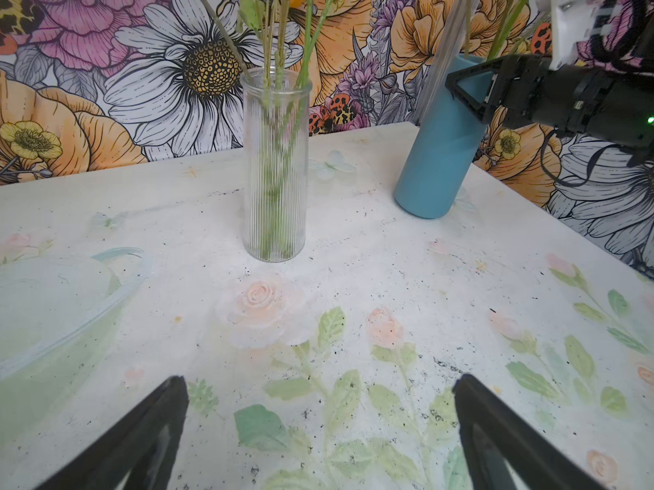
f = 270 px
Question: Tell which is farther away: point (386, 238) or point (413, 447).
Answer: point (386, 238)

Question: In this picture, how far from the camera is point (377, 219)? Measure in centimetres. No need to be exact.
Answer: 46 cm

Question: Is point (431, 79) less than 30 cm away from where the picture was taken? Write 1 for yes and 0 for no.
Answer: 0

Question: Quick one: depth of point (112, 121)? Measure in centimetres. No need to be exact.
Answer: 43 cm

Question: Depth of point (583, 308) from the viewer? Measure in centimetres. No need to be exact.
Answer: 40 cm

